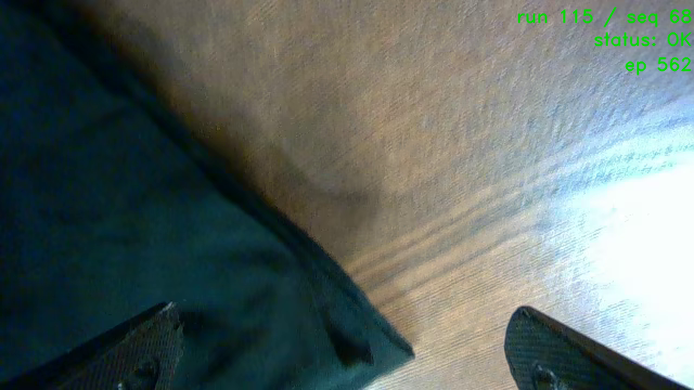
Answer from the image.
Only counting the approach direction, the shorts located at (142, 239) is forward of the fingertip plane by 8.3 cm.
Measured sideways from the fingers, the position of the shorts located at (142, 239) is 10.5 cm to the left.
